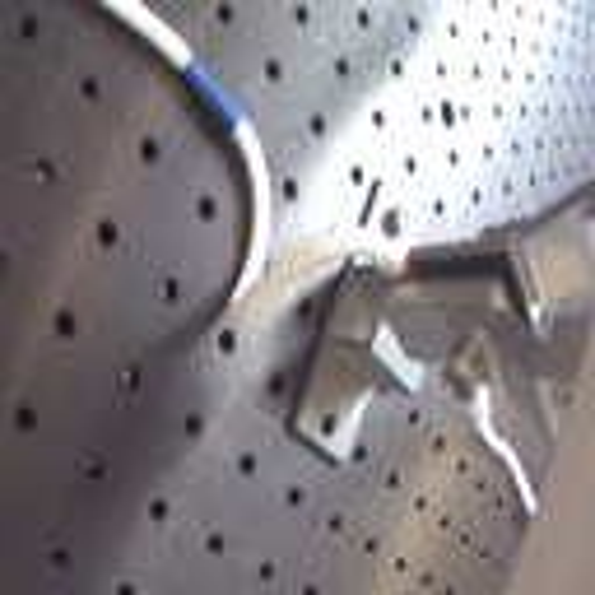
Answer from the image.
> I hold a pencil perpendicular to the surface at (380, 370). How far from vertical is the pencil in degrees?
88 deg
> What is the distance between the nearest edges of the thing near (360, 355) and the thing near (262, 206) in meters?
0.030 metres
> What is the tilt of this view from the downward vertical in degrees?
35 deg
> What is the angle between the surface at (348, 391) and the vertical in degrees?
89 deg
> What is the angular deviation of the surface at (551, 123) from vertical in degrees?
90 deg
